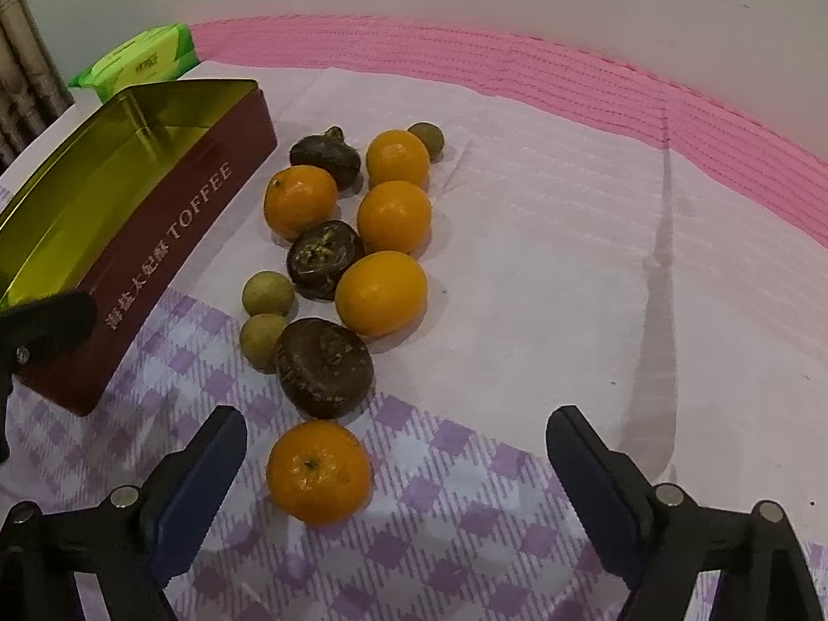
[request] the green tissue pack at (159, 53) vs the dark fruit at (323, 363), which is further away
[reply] The green tissue pack is the more distant one.
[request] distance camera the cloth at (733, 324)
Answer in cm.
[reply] The depth is 17.1 centimetres.
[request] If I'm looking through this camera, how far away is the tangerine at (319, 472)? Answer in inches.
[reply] Approximately 5.1 inches.
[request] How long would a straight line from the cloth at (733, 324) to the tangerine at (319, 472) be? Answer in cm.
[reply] 22.1 centimetres
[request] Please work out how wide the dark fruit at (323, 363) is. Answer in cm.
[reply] About 4.0 centimetres across.
